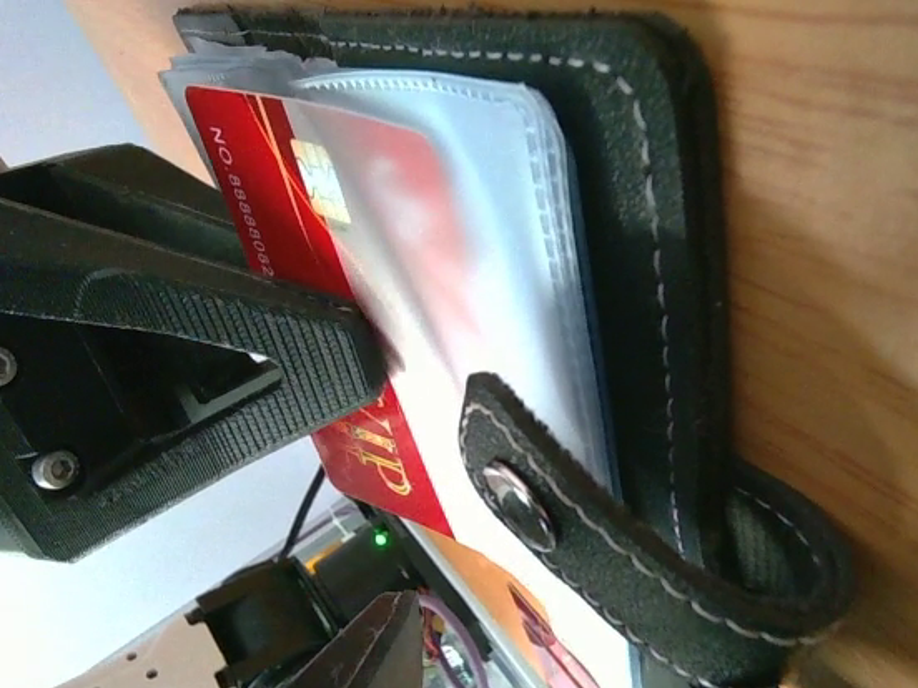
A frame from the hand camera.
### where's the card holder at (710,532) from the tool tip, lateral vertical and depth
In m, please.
right: 0.018, up: 0.030 and back: 0.017

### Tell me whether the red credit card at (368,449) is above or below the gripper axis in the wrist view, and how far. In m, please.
up: 0.006

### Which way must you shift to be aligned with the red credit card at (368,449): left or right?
left

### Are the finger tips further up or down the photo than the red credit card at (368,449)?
down

